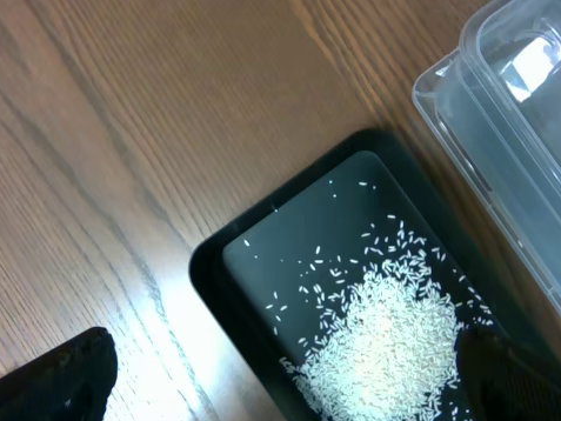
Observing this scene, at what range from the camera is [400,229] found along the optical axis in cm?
31.7

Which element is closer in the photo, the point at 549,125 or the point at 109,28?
the point at 549,125

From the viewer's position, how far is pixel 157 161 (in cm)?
33.4

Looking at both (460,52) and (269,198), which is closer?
(460,52)

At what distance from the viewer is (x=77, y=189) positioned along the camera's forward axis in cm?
33.9

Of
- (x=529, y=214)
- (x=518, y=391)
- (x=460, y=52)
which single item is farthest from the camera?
(x=529, y=214)

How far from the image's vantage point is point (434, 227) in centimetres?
31.5

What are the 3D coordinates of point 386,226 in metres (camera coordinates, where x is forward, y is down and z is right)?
(0.317, 0.013, 0.088)

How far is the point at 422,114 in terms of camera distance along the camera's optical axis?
31.7 centimetres

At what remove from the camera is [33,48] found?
1.130 ft

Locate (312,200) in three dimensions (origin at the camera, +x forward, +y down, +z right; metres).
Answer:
(0.322, -0.008, 0.027)

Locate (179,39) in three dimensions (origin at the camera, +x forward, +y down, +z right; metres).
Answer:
(0.335, -0.151, -0.089)

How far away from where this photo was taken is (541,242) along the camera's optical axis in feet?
1.00

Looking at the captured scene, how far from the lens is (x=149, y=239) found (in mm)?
334

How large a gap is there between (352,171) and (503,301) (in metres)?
0.17

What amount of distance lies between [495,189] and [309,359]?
0.681 ft

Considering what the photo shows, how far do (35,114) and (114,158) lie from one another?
8.5 centimetres

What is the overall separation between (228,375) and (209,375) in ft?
0.05

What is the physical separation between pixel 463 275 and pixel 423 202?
0.225ft

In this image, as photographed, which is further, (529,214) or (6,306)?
(6,306)

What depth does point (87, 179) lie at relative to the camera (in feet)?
1.11

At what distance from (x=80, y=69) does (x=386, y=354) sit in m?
0.36

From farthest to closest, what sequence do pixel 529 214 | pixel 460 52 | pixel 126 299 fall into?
pixel 126 299, pixel 529 214, pixel 460 52
